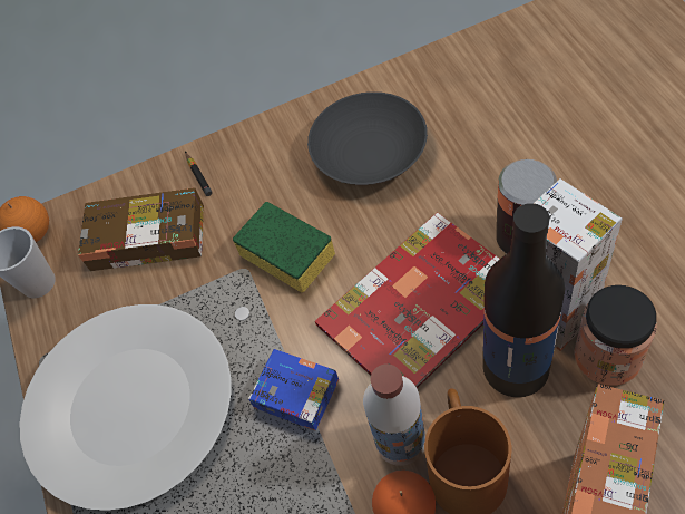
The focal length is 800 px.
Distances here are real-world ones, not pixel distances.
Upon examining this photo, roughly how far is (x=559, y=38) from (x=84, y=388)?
83.2cm

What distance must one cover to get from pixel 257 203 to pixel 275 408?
318 mm

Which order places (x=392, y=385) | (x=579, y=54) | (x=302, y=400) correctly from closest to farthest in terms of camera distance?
(x=392, y=385)
(x=302, y=400)
(x=579, y=54)

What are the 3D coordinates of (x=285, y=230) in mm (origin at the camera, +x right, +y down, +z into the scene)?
(-73, -34, 1026)

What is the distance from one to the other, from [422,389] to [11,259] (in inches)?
22.34

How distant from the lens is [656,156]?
1.056 metres

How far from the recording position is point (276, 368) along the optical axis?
0.936 m

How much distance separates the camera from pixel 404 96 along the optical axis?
3.855 ft

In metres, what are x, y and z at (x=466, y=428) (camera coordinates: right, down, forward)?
(0.130, 0.180, 0.842)

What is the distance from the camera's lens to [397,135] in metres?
1.130

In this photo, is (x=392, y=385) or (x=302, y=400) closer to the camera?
(x=392, y=385)

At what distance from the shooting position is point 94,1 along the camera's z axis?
2.711m

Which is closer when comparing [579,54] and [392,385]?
[392,385]

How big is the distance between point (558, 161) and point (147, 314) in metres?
0.576

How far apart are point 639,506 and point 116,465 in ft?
1.889

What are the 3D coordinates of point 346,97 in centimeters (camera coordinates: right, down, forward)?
(0.6, -22.6, 113.8)

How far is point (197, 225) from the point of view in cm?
107.1

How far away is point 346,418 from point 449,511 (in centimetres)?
15.7

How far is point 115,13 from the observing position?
2.661 meters

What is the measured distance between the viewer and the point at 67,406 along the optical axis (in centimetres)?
97.4

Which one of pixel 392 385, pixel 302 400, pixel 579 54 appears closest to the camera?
pixel 392 385

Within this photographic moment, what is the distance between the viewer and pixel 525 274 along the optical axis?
0.722 m
